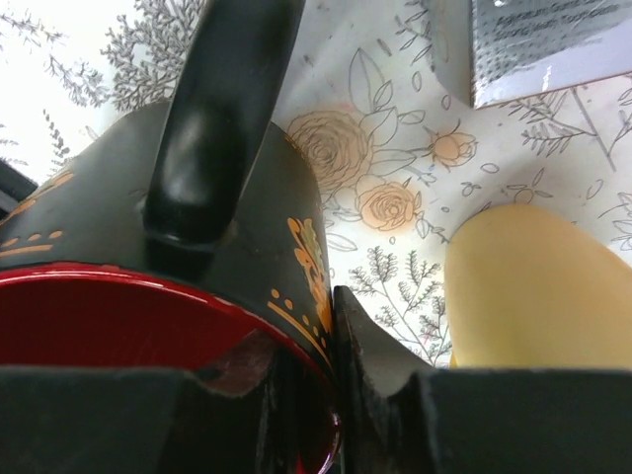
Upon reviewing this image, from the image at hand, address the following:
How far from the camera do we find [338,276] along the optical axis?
0.23 m

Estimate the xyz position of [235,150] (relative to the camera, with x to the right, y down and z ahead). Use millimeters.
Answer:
(-14, -15, 74)

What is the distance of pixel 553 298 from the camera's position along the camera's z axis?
0.492 ft

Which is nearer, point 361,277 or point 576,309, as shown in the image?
point 576,309

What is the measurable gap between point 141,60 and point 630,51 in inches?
6.35

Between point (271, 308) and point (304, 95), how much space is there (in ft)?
0.35

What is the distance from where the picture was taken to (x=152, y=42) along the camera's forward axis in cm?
15.6

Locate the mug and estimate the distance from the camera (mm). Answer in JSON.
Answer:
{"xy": [97, 248], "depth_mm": 77}

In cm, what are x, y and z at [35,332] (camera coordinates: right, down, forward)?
(-8.3, 2.8, 12.5)

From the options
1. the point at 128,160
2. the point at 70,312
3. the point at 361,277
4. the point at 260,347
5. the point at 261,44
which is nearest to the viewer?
the point at 261,44

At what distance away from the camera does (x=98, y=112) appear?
0.561 feet

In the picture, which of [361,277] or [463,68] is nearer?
[463,68]

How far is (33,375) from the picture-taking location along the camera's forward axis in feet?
0.11

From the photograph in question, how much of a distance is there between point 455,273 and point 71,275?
16.5 cm

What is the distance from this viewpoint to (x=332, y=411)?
0.10m

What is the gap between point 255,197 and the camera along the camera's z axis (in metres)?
0.12

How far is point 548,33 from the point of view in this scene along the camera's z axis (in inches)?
4.63
